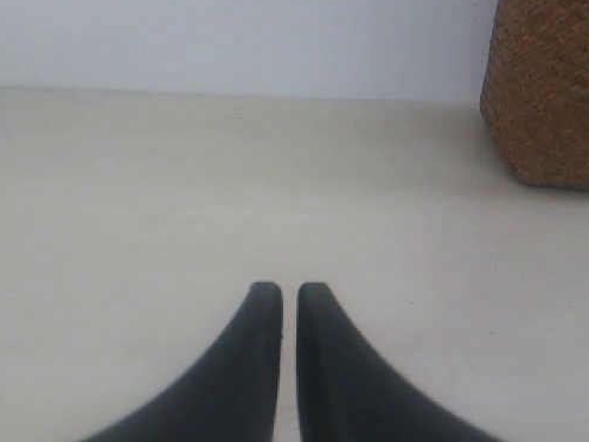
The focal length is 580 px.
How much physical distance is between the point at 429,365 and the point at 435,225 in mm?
150

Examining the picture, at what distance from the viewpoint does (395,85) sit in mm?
687

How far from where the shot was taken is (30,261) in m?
0.432

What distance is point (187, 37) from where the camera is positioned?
0.666 m

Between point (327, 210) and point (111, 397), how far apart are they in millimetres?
231

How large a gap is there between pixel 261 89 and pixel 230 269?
33.6 centimetres

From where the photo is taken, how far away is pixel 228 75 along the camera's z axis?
691 mm

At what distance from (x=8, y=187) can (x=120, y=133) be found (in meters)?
0.130

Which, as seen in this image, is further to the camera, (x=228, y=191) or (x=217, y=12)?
(x=217, y=12)

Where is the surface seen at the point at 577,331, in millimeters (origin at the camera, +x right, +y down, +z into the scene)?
(182, 70, 381)

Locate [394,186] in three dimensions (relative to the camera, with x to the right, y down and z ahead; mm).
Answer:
(90, -31, 527)

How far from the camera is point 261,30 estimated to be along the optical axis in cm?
65.6

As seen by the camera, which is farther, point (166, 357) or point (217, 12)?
point (217, 12)

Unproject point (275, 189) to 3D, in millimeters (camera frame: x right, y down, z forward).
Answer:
(-17, -29, 520)

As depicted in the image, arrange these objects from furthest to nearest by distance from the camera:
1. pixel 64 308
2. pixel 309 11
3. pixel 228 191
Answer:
pixel 309 11, pixel 228 191, pixel 64 308

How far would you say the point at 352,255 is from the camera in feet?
1.452

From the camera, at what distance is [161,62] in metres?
0.684

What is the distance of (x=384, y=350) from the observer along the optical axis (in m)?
0.366

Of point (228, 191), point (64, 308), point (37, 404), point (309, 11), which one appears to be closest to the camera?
point (37, 404)

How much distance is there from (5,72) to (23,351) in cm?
46.2

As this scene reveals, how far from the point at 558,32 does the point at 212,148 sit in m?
0.326

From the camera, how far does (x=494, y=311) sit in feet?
1.298

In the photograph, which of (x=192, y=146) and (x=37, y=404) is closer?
(x=37, y=404)
